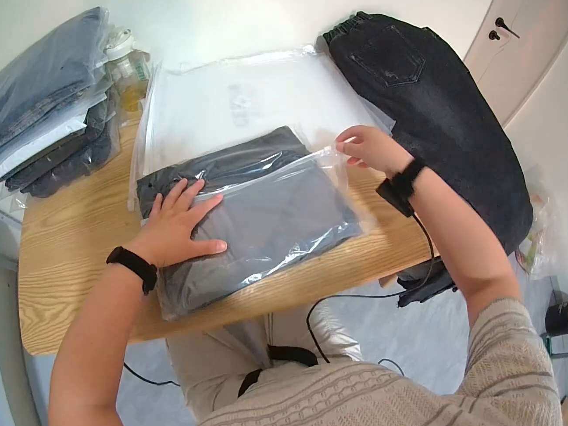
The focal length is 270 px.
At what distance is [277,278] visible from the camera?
391mm

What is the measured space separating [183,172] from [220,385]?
1.432 feet

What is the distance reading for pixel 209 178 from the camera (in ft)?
1.389

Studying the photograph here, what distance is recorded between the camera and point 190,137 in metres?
0.498

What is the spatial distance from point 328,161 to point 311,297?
21.7cm

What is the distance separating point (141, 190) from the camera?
1.326ft

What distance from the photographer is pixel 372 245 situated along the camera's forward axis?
42.6cm

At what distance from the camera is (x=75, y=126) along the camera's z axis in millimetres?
344

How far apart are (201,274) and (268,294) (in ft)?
0.340

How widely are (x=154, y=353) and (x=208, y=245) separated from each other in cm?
93.8

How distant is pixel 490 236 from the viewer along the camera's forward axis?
0.884 ft

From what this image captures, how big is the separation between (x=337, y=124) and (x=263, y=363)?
0.598 metres

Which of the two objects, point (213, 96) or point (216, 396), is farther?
point (213, 96)

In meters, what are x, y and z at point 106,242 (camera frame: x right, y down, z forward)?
(-0.307, 0.044, 0.393)

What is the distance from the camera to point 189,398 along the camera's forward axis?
46.3 centimetres

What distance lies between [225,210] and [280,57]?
1.574 feet

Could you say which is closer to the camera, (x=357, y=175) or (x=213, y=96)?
(x=357, y=175)

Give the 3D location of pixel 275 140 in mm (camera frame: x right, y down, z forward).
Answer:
(-14, -127, 458)

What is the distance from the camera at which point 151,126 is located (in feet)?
1.663

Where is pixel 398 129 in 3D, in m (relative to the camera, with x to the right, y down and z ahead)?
(0.226, -0.168, 0.479)
